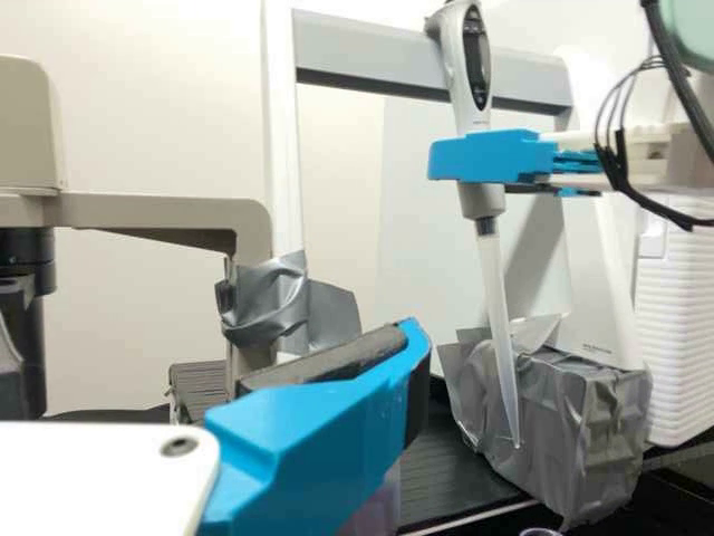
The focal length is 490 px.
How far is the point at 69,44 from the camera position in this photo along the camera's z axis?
32.02 inches

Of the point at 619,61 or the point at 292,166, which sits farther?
the point at 619,61

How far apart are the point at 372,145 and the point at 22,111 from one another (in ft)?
2.81

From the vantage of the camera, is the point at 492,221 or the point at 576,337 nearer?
the point at 492,221

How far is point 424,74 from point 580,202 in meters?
0.17

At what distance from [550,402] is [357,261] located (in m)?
0.69

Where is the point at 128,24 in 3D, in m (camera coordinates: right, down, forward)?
(-0.391, -0.419, 0.844)

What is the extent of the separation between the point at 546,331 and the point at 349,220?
65.1 centimetres

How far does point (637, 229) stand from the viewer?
433 mm

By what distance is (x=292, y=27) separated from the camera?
35.0cm

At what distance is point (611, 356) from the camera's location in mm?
395

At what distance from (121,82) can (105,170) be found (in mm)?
154

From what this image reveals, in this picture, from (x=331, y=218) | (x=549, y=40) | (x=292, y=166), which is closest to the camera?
(x=292, y=166)

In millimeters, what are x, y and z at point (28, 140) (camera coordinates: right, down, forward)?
(-169, -66, 253)

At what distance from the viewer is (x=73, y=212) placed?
0.876 ft

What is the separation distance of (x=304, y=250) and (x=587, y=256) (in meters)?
0.25

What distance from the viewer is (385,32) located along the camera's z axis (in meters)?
0.37

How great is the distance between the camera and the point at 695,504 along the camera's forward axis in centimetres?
60.9

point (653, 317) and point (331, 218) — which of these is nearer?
point (653, 317)

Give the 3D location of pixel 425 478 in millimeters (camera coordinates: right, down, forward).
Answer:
(61, 187, 436)

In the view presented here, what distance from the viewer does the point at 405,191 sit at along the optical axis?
653mm

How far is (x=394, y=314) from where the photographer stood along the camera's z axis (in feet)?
2.21

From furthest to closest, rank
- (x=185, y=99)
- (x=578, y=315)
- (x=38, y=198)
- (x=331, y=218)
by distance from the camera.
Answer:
(x=331, y=218) > (x=185, y=99) > (x=578, y=315) > (x=38, y=198)
